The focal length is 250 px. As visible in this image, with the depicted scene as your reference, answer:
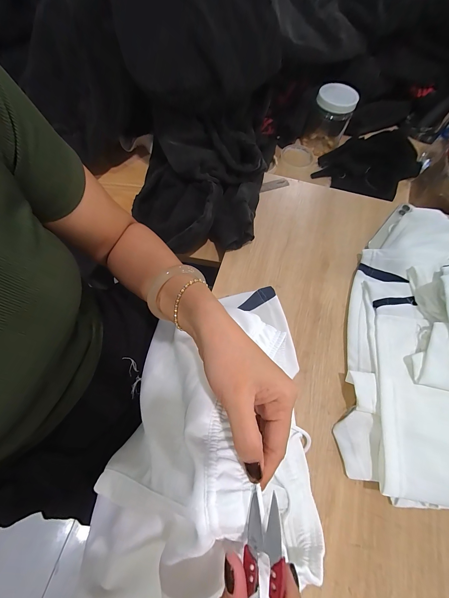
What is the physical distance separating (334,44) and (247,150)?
315mm

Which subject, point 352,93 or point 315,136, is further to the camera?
point 315,136

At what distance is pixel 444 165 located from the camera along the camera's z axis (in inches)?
20.35

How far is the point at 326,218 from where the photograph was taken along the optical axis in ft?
1.716

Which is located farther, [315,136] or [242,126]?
[315,136]

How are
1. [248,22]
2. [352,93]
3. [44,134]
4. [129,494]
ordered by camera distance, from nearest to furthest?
[44,134]
[129,494]
[248,22]
[352,93]

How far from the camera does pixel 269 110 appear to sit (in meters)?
0.598

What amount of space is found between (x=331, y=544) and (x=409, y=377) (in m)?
0.237

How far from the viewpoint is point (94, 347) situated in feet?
1.075

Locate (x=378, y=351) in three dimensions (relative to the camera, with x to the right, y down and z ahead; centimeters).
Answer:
(23.1, 7.9, 37.0)

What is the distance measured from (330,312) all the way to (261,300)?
132 mm

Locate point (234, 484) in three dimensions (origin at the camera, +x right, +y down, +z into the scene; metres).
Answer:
(0.007, 0.131, 0.174)

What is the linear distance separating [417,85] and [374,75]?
13.9cm

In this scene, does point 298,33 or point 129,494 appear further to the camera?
point 298,33

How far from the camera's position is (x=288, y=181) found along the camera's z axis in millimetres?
556

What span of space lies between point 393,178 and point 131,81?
62.5 centimetres

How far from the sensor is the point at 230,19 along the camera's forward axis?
384 mm

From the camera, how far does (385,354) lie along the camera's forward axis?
0.364 metres

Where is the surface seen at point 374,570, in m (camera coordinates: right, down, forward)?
(0.183, 0.332, 0.301)

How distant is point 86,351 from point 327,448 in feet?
1.176

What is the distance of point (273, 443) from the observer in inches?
7.16

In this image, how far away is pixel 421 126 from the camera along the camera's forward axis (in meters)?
0.743

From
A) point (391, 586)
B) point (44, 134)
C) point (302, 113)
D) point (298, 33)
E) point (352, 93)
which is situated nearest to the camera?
point (44, 134)
